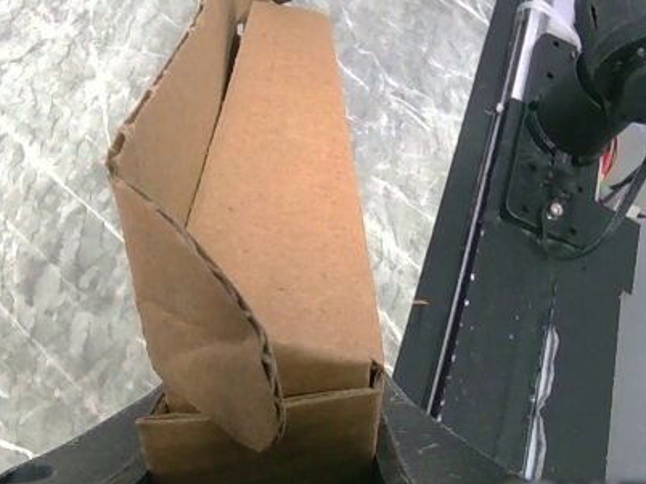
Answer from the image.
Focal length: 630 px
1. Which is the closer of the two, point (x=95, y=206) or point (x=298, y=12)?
point (x=298, y=12)
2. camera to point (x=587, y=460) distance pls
38.9 cm
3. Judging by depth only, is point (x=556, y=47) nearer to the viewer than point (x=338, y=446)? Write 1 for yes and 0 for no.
0
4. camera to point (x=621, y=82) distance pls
40.0 cm
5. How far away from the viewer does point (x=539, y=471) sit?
37.4 cm
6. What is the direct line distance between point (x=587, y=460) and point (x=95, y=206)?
34.4 cm
